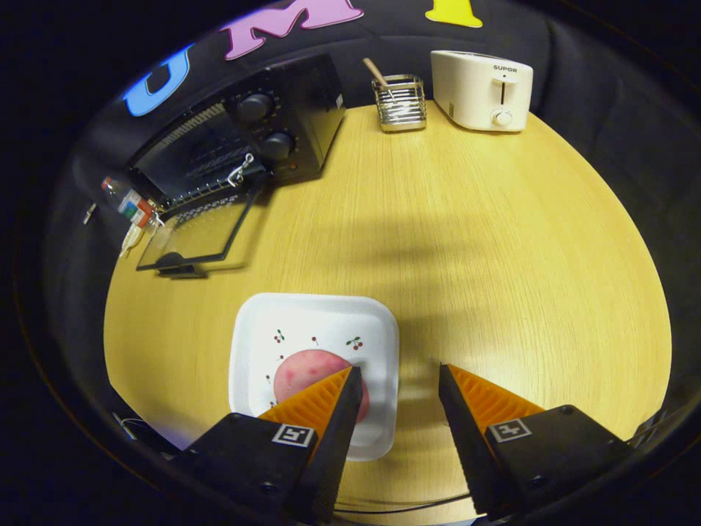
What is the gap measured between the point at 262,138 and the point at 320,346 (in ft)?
0.854

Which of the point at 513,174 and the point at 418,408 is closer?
the point at 418,408

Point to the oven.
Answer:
(247, 139)

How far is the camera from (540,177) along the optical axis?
0.218 m

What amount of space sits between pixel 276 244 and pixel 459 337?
22.8cm

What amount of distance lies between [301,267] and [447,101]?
0.375m

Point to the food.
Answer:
[306, 371]

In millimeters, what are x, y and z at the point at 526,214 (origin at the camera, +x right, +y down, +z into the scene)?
(192, -65, 202)

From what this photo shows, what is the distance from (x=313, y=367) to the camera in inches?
7.27

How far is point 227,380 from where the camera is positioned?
0.214 meters

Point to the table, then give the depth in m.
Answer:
[480, 242], 0.203 m

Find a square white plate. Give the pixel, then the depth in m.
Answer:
(316, 325), 0.208 m

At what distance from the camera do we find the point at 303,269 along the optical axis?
24.6 cm

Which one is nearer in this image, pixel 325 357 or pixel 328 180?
pixel 325 357

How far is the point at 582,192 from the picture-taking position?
0.189 metres

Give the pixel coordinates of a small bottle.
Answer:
(124, 200)

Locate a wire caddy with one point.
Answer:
(401, 104)

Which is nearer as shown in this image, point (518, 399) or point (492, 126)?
point (518, 399)

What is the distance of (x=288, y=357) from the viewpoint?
0.650ft

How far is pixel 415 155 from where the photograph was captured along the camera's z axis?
0.946 ft

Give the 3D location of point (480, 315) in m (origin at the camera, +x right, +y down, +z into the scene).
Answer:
(0.108, 0.052, 0.171)

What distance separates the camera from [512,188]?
22.2 centimetres

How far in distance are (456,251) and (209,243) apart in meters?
0.338
